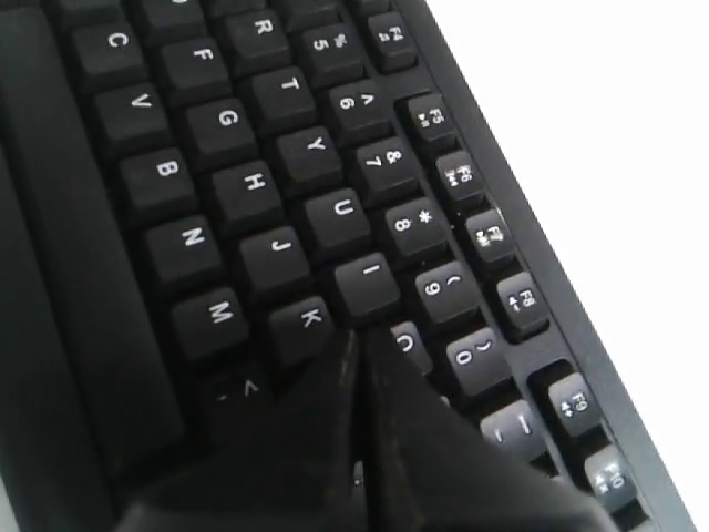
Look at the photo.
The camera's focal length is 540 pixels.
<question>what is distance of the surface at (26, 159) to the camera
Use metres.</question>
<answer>0.129 m</answer>
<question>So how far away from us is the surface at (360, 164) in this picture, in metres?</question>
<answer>0.147 m</answer>
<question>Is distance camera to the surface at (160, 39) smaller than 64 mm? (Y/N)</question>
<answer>N</answer>
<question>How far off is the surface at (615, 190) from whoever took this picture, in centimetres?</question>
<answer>19.8 cm</answer>
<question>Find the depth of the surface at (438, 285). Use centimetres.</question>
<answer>14.1 cm</answer>
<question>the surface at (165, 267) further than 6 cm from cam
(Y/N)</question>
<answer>Y</answer>
